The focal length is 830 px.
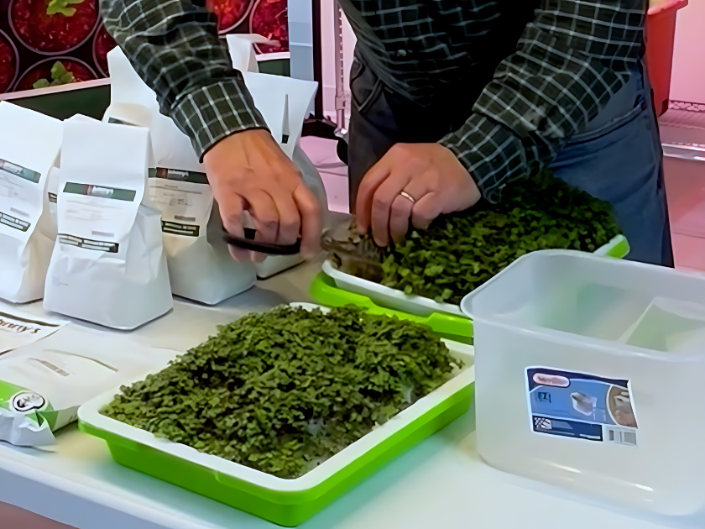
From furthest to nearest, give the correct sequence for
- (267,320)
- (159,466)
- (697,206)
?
(697,206) → (267,320) → (159,466)

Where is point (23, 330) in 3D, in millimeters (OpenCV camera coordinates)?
(-370, 74, 932)

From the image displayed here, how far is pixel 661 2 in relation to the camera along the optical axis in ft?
7.41

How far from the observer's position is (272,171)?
3.10 ft

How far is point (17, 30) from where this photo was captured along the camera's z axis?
5.26ft

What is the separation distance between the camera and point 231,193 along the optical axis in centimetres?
94

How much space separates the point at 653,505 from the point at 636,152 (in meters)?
0.67

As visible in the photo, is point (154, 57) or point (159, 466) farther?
point (154, 57)

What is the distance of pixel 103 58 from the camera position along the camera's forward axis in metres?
1.72

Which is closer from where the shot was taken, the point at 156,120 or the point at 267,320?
the point at 267,320

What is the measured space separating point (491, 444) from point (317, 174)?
0.54 meters

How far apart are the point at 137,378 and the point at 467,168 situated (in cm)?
44

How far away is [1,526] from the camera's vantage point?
1065mm

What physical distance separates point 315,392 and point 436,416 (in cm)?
12

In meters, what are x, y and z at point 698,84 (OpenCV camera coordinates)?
(1.12, -0.58, 2.67)

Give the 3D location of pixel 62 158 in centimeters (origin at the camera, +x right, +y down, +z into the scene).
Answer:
(-34, -12, 97)

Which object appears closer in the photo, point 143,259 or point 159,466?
point 159,466

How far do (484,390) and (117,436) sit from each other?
295 millimetres

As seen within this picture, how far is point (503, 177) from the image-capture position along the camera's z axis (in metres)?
0.97

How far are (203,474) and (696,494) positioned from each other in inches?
14.5

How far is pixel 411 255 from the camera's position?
3.01 feet

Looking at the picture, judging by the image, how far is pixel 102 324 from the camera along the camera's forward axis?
94 centimetres

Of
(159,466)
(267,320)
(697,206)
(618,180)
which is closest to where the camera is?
(159,466)
